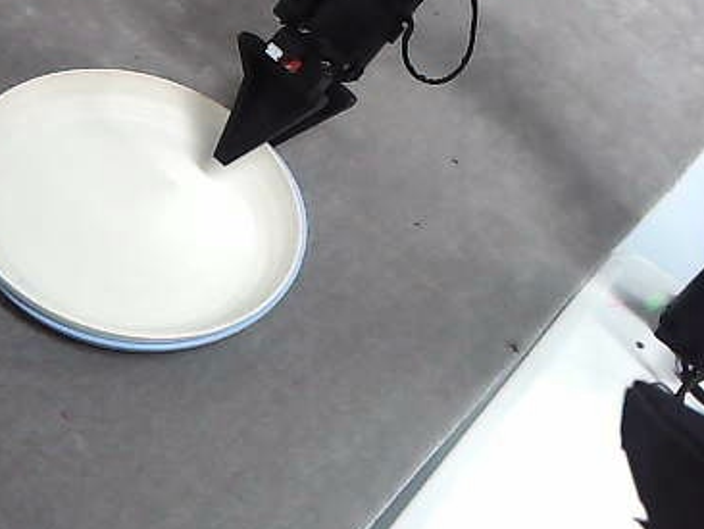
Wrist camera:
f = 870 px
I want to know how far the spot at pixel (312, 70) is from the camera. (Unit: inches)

20.1 inches

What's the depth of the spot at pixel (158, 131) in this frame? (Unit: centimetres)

56.5 centimetres

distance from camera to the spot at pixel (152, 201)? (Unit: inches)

20.9 inches

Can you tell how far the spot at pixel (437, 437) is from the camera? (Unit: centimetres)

51.1 centimetres

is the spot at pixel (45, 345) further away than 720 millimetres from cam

no

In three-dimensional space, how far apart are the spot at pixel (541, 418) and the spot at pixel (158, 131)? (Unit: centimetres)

30.1 centimetres

